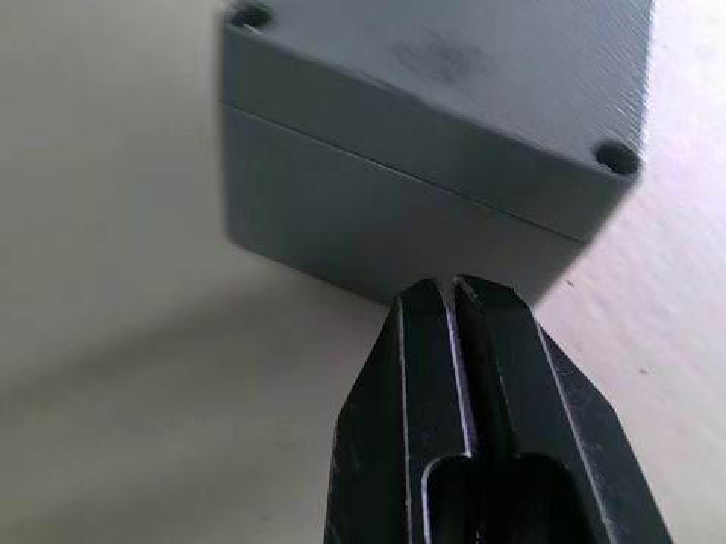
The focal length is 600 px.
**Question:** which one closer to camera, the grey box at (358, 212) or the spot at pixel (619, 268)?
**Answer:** The grey box at (358, 212) is closest.

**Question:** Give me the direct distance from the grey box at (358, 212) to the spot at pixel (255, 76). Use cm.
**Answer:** About 3.0 centimeters apart.

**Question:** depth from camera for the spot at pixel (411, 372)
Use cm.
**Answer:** I'd say 7.5 centimeters.

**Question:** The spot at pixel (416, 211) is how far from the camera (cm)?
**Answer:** 10.5 centimeters or so.

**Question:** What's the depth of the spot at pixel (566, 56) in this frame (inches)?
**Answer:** I'd estimate 4.1 inches.

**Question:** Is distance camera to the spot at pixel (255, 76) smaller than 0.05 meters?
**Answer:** No

